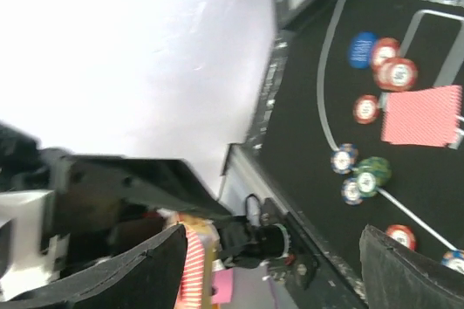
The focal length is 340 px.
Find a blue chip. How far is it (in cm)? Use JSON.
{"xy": [363, 44], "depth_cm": 47.9}
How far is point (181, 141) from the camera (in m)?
0.795
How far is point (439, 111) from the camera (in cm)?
38.9
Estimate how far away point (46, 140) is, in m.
0.664
